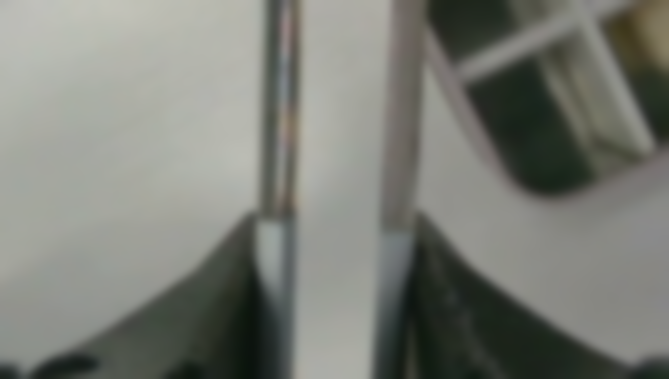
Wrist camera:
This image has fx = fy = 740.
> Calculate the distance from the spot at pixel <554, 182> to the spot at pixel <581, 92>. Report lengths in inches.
Approx. 1.4 inches.
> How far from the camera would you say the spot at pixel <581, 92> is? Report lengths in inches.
Approx. 10.3 inches.
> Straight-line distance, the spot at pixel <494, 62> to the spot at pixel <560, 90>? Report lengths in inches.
Approx. 2.2 inches.
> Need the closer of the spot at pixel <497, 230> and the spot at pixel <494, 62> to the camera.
The spot at pixel <494, 62>.
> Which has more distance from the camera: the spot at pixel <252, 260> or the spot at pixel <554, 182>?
The spot at pixel <554, 182>.
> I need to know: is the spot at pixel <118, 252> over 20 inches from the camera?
No.
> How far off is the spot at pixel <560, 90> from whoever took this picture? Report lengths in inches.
Approx. 10.4 inches.
